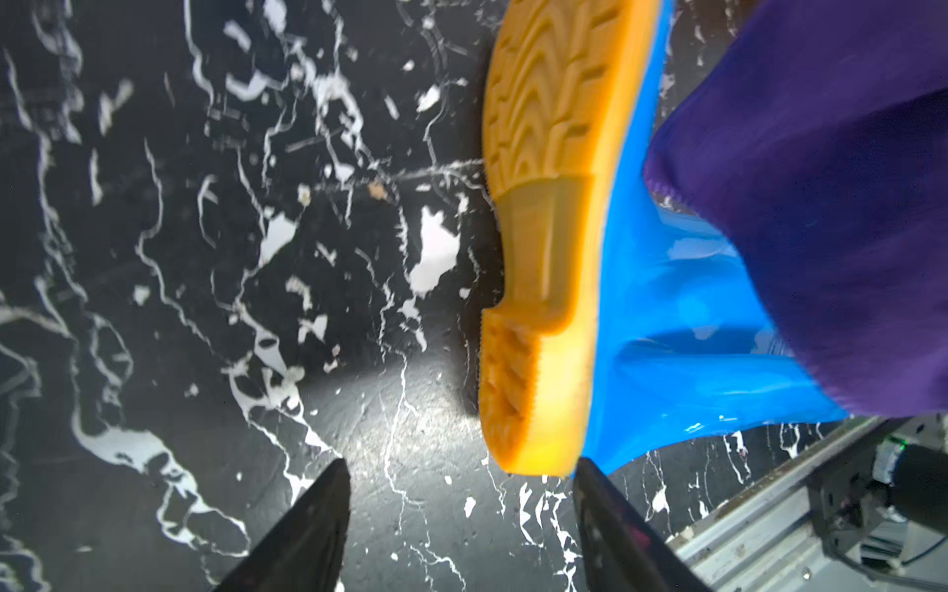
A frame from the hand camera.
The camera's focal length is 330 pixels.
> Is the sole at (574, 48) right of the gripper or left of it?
right
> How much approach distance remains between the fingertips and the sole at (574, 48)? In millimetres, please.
82
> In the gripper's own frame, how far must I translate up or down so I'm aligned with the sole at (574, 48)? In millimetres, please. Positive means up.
107
